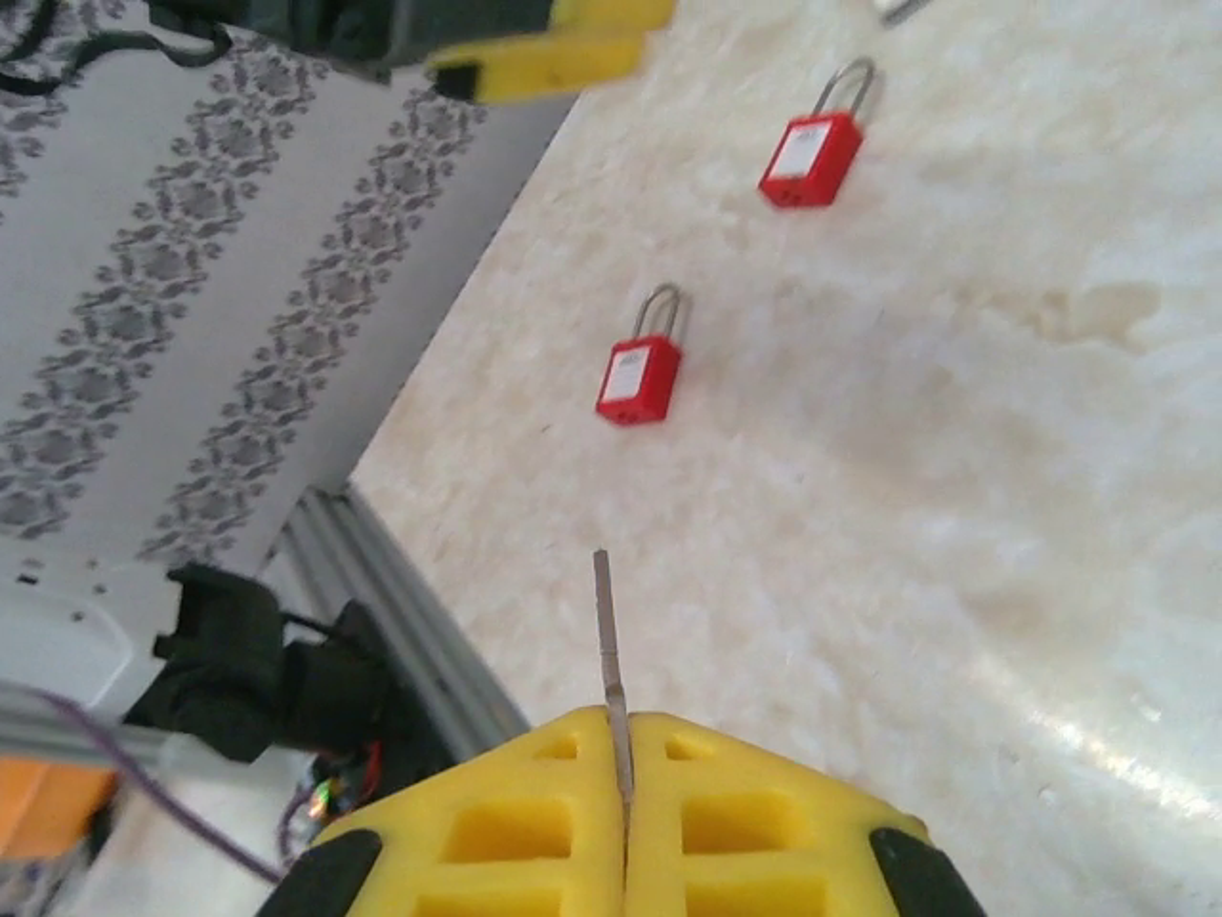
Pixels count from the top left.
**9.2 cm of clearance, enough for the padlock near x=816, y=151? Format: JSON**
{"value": true}

